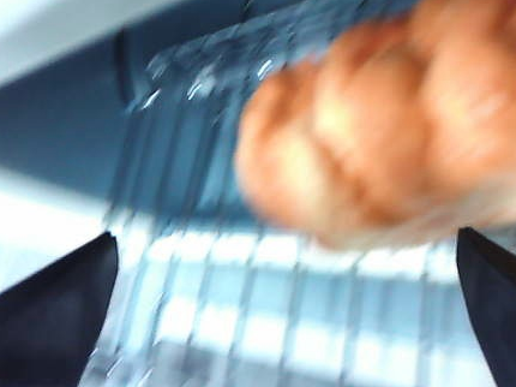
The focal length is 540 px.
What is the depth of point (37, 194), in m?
0.258
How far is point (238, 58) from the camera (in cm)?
31.4
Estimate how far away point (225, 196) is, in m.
0.292
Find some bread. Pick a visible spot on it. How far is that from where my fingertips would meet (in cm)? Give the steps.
Where the fingertips would meet: at (291, 247), depth ≈ 12.3 cm
Bread: at (457, 119), depth ≈ 10.7 cm
Forward = object depth - fingertip depth = 10.7 - 12.3 = -1.6 cm
Right of the fingertips ≈ 3.3 cm
Down from the fingertips ≈ -2.9 cm
Total distance = sqrt(forward^2 + right^2 + down^2) = sqrt((-1.6)^2 + 3.3^2 + (-2.9)^2) = 4.7 cm
